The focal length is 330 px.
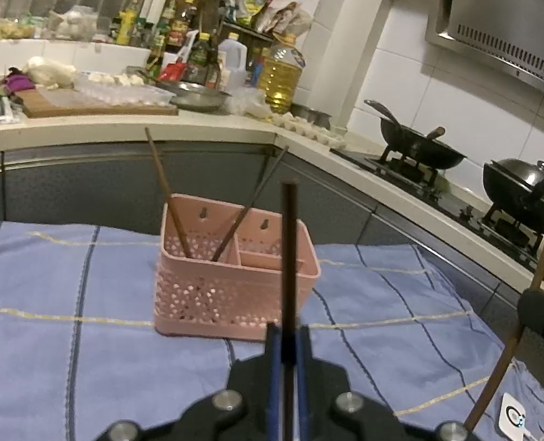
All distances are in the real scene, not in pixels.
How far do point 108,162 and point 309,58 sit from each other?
97.9 centimetres

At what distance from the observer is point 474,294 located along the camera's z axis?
0.68m

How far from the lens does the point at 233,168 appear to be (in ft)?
3.10

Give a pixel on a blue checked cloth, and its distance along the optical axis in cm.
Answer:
(11,307), 26.2 cm

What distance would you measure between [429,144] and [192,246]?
76.7 centimetres

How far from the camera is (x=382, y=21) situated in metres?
1.19

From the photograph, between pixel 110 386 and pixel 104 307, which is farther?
pixel 104 307

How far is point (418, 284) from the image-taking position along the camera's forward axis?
0.63 m

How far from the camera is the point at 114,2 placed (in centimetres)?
99.6

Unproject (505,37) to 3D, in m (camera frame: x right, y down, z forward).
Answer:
(0.759, -0.648, 0.788)

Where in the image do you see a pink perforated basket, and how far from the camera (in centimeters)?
[227,291], 31.2 centimeters

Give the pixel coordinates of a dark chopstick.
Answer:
(290, 264)

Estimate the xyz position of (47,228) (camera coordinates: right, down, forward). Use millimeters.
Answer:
(-319, 2, 396)

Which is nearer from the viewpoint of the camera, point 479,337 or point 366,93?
point 479,337

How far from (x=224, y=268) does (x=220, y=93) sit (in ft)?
2.78

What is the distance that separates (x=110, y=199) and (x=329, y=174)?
0.56 metres

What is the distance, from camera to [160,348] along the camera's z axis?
0.30 m

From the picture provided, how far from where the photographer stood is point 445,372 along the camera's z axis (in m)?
0.40

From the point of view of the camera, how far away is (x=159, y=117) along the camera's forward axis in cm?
73.2

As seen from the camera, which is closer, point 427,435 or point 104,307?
point 427,435
